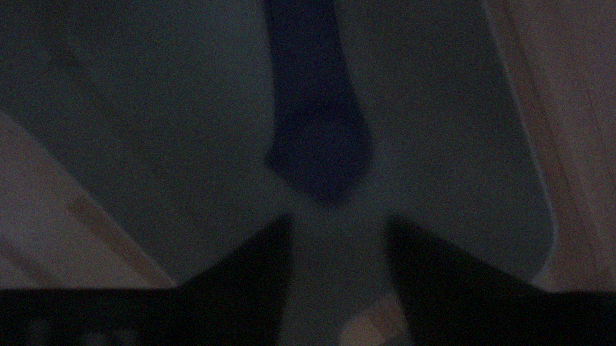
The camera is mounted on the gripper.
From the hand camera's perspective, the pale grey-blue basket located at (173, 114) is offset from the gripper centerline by 2.9 cm up.
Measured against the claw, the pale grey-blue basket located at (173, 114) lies left.
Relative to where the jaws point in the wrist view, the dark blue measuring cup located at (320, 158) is 0.8 cm up.
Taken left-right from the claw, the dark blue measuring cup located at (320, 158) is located 0.7 cm to the left.
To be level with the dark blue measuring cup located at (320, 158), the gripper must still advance 5.5 cm.
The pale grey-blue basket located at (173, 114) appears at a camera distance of 15.7 cm.
